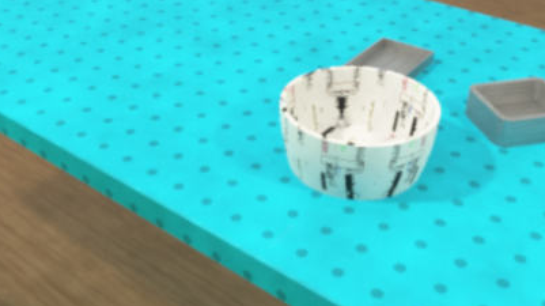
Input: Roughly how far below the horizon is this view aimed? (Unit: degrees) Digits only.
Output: 34
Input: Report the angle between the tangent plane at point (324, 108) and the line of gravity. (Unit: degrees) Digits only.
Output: 11
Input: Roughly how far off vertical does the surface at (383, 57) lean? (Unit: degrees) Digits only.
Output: 89
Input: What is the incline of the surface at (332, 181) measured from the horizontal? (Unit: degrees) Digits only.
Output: 78
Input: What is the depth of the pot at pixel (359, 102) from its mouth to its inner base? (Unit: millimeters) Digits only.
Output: 54
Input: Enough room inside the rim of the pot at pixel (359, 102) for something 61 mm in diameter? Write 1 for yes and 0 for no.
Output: 1
